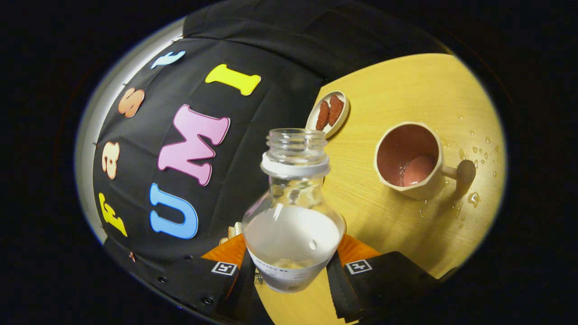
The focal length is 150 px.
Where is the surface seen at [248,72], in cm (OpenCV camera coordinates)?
(-23.9, -59.8, 61.3)

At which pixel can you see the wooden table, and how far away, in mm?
(397, 90), 237 mm

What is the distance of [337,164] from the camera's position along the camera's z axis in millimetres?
368

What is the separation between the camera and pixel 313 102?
0.755 metres

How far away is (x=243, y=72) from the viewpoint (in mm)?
604

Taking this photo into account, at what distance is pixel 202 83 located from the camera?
0.531 meters

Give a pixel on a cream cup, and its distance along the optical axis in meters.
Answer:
(413, 160), 0.171 meters

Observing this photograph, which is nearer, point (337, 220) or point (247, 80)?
point (337, 220)

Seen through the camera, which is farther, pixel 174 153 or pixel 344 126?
pixel 174 153

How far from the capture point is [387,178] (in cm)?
15.1

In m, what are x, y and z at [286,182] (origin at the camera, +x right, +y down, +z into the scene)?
(-0.003, 0.008, 0.074)

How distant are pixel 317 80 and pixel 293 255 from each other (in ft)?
3.254

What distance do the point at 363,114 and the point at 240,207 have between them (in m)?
0.647

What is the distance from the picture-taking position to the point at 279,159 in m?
0.073

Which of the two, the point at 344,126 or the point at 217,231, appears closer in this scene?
the point at 344,126

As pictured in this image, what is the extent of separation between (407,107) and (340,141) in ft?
0.705

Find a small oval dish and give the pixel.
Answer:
(328,113)

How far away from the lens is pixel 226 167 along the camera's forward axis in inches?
24.09

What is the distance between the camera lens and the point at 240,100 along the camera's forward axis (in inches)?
24.22

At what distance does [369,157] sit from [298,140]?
0.876 feet
